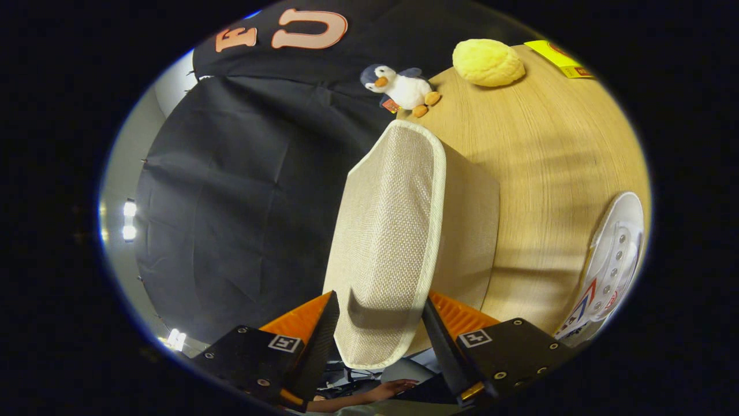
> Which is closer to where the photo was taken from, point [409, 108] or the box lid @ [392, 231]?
the box lid @ [392, 231]
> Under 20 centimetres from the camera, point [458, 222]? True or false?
true
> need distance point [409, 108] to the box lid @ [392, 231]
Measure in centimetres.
roughly 48.3 centimetres
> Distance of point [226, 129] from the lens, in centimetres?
roughly 59.7 centimetres
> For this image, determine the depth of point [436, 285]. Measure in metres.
roughly 0.153 metres
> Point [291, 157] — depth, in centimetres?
roughly 77.5 centimetres
